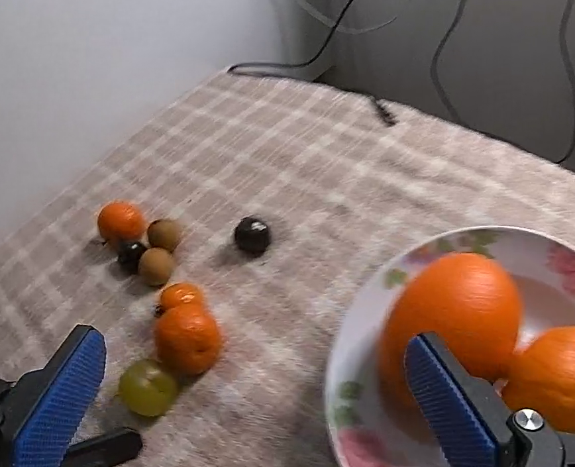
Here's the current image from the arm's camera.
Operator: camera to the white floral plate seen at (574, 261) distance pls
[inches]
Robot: It's roughly 7.6 in from the lens.
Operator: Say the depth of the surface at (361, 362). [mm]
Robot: Maybe 191 mm.
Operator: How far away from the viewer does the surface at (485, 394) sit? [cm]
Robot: The camera is 8.3 cm from the surface at (485, 394).
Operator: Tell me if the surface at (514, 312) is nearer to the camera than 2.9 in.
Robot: nope
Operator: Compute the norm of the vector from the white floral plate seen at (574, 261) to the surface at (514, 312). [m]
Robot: That's roughly 0.080 m.
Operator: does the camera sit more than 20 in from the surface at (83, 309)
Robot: nope
